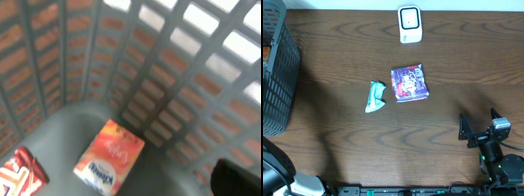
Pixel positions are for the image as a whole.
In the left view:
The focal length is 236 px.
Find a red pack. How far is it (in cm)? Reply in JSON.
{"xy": [16, 179], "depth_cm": 25.8}
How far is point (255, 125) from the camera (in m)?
0.193
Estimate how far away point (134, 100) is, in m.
0.277
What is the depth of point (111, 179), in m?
0.263
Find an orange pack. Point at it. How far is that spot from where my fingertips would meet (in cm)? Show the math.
Where the fingertips would meet: pixel (99, 171), depth ≈ 9.5 cm
Orange pack: pixel (109, 157), depth ≈ 27.4 cm
Forward = object depth − fingertip depth = 27.4 − 9.5 = 17.9 cm
Right of the fingertips ≈ 1.0 cm
Down from the fingertips ≈ 4.6 cm
Straight-line distance = √(forward² + right² + down²) = √(17.9² + 1.0² + 4.6²) = 18.5 cm
